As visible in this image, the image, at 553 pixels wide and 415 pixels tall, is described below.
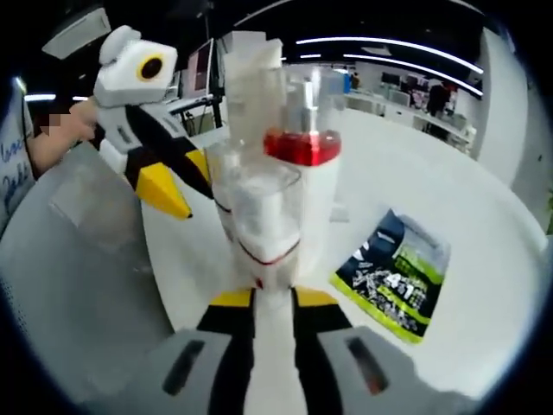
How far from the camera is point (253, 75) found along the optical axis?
93mm

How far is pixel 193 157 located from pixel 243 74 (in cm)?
8.3

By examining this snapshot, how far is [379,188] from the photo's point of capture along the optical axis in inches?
10.72

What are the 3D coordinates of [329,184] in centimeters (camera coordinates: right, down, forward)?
(3.2, -1.3, 10.2)

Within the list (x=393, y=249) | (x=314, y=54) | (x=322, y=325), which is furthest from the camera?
(x=314, y=54)

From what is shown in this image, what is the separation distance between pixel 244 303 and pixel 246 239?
3.5 cm

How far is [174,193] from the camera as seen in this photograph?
0.11m

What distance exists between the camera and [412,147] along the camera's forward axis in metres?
0.45

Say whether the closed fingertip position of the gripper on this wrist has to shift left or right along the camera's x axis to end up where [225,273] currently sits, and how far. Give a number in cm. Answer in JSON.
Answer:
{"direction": "left", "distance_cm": 6.2}

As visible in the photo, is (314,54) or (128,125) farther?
(314,54)

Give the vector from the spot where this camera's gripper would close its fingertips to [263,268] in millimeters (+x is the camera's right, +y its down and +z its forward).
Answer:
(-18, -21, -31)

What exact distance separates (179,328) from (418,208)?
35.2 cm

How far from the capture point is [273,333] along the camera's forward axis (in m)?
0.12

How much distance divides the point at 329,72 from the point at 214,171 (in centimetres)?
8.6

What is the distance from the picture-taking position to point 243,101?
108mm

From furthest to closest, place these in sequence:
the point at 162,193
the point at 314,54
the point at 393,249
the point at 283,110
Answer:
the point at 314,54 > the point at 393,249 > the point at 162,193 > the point at 283,110

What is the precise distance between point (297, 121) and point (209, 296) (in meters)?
0.16

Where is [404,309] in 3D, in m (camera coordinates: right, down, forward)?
(0.123, 0.098, 0.117)

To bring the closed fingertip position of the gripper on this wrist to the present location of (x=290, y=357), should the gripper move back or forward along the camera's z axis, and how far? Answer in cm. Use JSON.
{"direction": "back", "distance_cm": 2.3}

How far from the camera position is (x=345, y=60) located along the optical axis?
378.5 cm

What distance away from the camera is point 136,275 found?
6.37 inches

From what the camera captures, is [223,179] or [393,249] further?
[393,249]

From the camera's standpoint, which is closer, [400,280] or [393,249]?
[400,280]

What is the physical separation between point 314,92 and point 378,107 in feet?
14.96

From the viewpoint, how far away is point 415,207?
0.23m

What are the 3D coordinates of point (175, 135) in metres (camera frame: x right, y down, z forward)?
(-0.094, -0.068, 0.145)

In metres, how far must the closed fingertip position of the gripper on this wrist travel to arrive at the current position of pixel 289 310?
0.04
